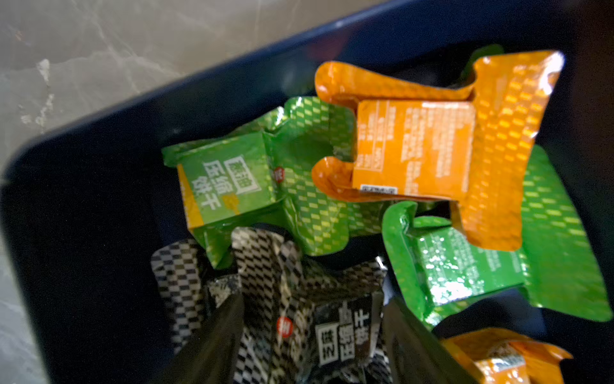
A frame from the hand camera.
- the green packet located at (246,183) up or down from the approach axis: Up.
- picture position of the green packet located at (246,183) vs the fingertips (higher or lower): Higher.
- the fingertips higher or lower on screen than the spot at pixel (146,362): Higher.
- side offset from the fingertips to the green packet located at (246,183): Left 1.0 in.
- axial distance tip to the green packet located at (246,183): 0.8 in.
